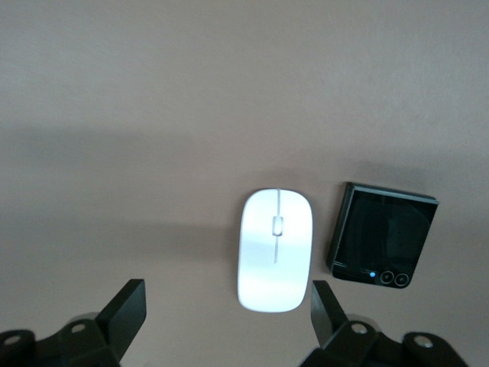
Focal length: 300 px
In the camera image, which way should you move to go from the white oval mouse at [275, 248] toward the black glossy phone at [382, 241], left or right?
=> right
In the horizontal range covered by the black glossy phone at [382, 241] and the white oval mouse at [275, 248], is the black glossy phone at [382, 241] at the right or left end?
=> right
